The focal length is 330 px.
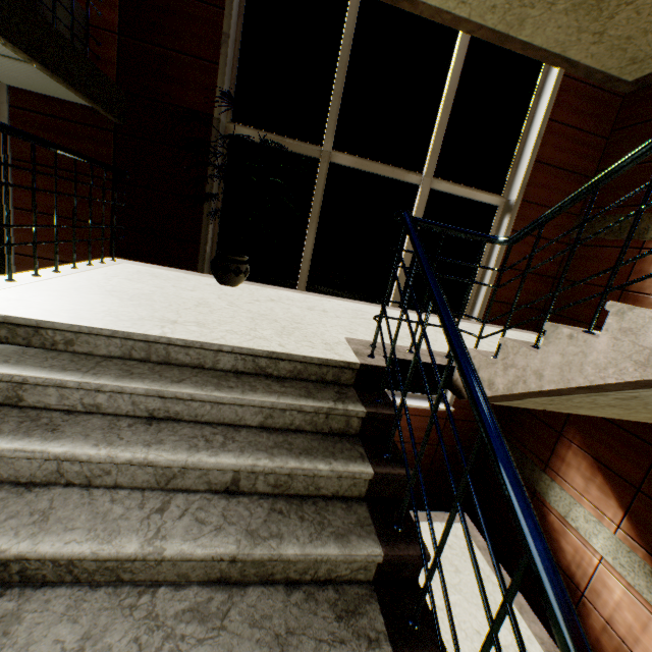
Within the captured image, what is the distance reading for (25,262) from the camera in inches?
148

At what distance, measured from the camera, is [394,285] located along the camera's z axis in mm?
4684

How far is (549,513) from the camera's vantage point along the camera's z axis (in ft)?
14.4

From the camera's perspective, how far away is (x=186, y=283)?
10.9 ft

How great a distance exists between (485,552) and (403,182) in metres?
5.78

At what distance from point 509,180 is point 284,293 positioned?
3.51 m

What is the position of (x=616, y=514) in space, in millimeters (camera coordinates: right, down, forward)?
(3246, 2109, 3639)

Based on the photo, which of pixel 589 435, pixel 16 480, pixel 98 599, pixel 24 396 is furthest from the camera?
pixel 589 435

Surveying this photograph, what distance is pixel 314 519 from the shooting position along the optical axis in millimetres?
1502

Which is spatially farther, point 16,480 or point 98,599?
point 16,480

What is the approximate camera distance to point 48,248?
374 cm

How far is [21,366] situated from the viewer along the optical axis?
5.20 ft

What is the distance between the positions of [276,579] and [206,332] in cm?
135

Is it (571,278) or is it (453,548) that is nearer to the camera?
(571,278)

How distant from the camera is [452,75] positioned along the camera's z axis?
4.00 m

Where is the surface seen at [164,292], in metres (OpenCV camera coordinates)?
(-1.38, -0.28, 2.79)

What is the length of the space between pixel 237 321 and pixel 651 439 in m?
4.39

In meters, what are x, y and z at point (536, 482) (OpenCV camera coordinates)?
(2.99, 2.22, 4.63)

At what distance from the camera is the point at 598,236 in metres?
4.30

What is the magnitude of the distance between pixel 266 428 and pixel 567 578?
4759mm

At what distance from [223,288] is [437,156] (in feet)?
10.6

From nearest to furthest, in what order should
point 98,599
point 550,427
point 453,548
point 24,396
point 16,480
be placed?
point 98,599 < point 16,480 < point 24,396 < point 550,427 < point 453,548

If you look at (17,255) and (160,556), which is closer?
(160,556)
